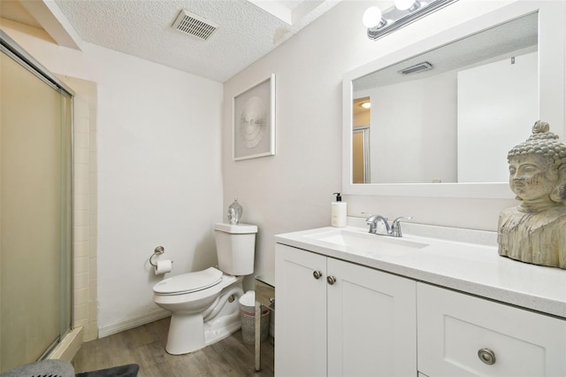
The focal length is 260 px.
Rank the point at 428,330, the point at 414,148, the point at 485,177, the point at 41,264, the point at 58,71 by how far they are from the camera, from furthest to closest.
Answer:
the point at 58,71
the point at 41,264
the point at 414,148
the point at 485,177
the point at 428,330

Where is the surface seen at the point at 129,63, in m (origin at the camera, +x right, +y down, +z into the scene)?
(-1.24, -1.01, 2.06)

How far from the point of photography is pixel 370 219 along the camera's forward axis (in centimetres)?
125

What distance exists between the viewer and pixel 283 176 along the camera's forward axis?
74.1 inches

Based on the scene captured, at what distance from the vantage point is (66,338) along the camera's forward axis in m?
1.68

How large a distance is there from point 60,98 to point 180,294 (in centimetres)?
153

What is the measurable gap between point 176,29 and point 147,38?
0.28 metres

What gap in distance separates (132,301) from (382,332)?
2019 millimetres

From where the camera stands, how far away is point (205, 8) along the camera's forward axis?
152 cm

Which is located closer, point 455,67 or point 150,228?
point 455,67

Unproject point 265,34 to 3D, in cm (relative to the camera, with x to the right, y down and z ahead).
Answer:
(-12, -108, 179)

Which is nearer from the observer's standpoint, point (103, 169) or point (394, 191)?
point (394, 191)

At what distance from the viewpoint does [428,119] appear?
1.14m

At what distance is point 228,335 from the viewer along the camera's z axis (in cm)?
192

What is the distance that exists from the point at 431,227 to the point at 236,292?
5.07 ft

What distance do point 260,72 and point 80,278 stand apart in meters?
2.07

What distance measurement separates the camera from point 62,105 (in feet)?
5.70

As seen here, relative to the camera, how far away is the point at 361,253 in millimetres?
881

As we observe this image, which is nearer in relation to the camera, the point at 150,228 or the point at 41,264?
the point at 41,264

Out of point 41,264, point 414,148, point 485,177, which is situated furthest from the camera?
point 41,264

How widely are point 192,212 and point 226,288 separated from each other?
769 mm

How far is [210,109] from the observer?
8.21 ft

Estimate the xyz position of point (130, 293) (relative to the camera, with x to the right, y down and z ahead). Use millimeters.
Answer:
(-1217, 836, 2043)
